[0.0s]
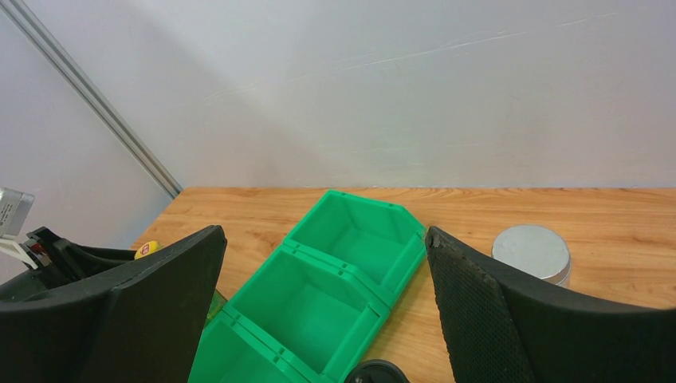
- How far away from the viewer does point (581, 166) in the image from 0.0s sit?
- 46.0cm
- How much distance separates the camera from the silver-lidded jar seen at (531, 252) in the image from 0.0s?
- 27.8cm
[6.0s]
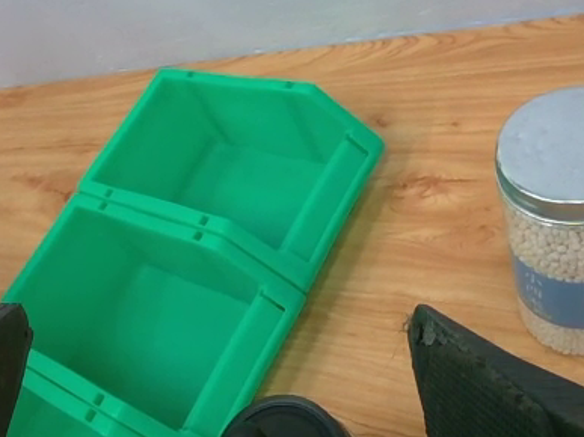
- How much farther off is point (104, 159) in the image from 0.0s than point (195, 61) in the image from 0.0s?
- 21.2cm
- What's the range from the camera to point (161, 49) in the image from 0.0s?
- 61.8cm
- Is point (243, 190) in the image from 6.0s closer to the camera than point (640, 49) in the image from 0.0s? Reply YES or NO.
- NO
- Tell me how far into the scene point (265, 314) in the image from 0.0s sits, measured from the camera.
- 49.2cm
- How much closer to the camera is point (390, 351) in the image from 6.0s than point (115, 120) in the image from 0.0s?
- 42.8cm
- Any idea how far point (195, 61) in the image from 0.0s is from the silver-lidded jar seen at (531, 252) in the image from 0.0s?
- 59.3cm
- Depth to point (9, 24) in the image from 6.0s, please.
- 63.4cm
